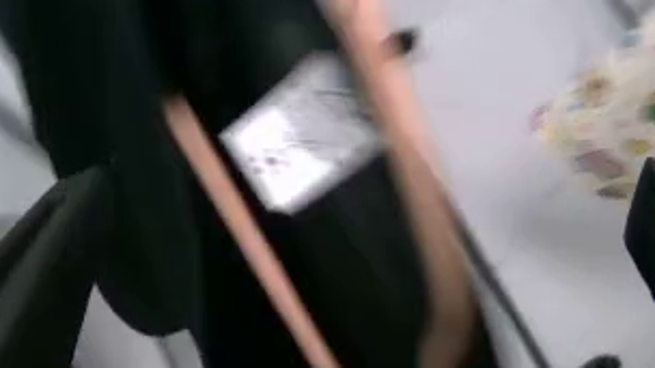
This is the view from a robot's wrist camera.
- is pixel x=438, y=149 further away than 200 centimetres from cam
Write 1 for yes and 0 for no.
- 0
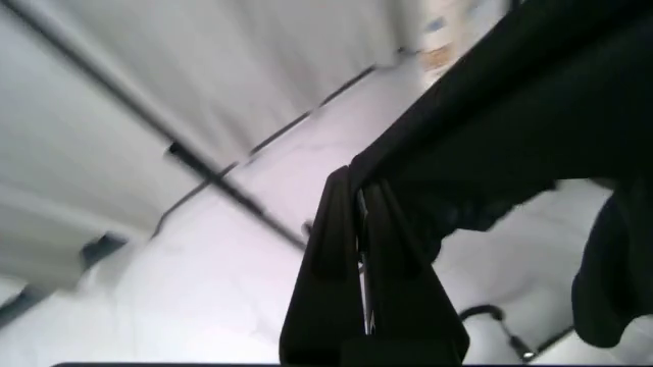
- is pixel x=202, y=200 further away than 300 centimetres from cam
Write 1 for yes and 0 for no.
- 0
